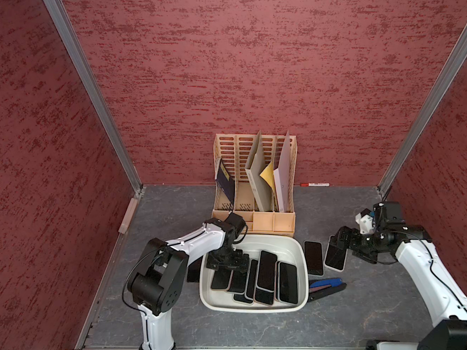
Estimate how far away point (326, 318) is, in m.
0.854
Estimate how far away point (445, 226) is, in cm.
87.9
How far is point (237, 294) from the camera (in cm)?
88.6
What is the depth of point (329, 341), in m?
0.809
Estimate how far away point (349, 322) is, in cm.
84.7
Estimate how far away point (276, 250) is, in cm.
100.5
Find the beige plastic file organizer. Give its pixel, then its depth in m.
(256, 220), 1.043 m
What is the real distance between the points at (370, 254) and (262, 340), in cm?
42.5
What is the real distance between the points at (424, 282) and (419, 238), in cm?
10.4
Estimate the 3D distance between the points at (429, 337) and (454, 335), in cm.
5.7
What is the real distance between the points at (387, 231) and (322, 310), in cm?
41.2
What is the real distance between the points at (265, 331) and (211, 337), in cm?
17.2
